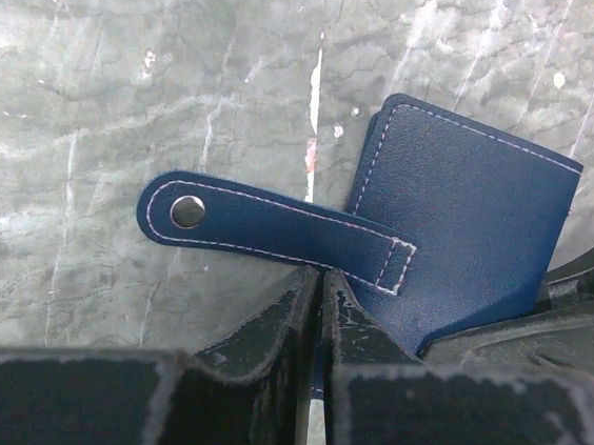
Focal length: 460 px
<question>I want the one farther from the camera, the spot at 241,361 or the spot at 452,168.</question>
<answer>the spot at 452,168</answer>
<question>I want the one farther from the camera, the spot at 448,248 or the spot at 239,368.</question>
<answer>the spot at 448,248</answer>
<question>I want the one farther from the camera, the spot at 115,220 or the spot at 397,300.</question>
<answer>the spot at 397,300</answer>
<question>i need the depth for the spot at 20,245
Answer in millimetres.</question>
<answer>approximately 117 millimetres</answer>
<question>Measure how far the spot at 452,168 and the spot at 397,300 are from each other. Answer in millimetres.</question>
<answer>approximately 46 millimetres</answer>
